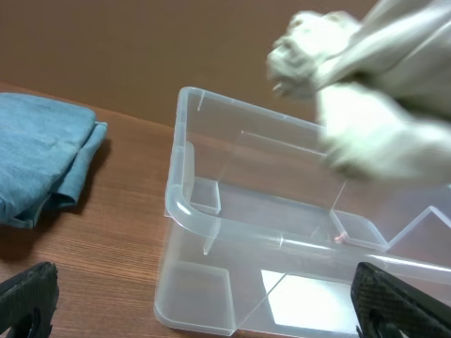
Q: To tow the white garment at x=423, y=57 closer to the centre of the photo, which side of it should the rope be tied to, right or left?
A: Left.
Q: If the white garment at x=423, y=57 slid sideways at a constant speed, which way, right or left, would get it out of the photo later?
A: Left.
